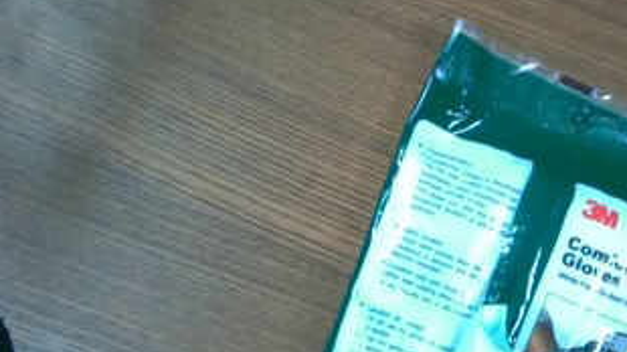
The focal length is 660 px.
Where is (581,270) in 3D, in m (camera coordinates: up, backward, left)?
(-0.038, -0.265, -0.109)

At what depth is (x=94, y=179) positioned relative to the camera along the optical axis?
0.277 meters

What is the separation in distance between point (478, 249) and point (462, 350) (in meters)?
0.040

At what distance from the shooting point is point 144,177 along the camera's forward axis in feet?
0.911

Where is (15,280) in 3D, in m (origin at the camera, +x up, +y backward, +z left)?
(-0.041, -0.274, 0.118)

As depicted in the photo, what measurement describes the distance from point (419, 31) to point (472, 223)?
8.7 cm

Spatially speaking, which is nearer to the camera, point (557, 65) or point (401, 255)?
point (401, 255)

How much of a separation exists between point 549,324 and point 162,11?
207mm

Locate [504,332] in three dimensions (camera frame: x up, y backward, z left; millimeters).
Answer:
(-62, -264, -77)

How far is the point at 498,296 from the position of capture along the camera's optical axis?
26.4cm

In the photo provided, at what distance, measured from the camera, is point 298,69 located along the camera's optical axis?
11.11 inches

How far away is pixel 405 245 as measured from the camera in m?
0.262

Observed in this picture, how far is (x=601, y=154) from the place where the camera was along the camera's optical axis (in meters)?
0.271

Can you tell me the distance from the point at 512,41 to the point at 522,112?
0.036 m

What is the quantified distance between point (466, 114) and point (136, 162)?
13.9 cm

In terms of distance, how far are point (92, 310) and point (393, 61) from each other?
161 millimetres

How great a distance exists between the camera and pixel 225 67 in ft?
0.924

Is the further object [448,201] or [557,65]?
[557,65]

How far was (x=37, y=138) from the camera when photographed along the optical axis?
0.912 feet

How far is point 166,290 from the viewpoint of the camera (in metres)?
0.275
